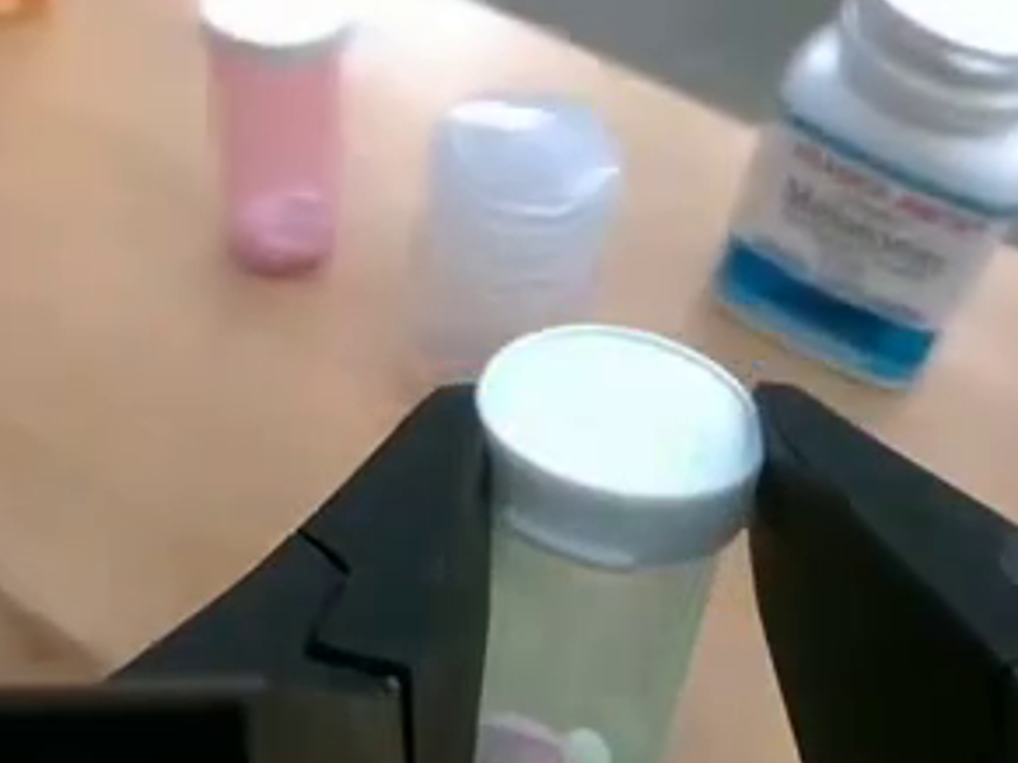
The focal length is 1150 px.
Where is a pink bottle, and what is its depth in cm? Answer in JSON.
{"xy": [274, 19], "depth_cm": 20.2}
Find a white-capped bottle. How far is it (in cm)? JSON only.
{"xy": [904, 155], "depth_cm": 20.3}
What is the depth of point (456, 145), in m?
0.19
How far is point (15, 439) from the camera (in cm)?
20.6
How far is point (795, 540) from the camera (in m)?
0.10
